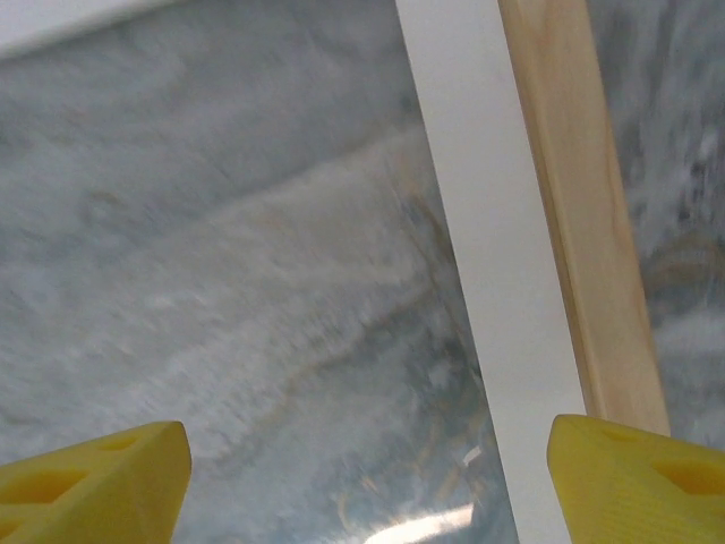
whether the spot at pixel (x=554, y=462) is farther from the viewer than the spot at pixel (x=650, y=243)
Nope
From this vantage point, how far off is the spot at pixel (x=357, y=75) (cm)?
Around 12.7 cm
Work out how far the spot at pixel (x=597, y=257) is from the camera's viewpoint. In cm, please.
Around 12.0 cm
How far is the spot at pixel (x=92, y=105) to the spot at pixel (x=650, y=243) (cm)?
Around 17.2 cm
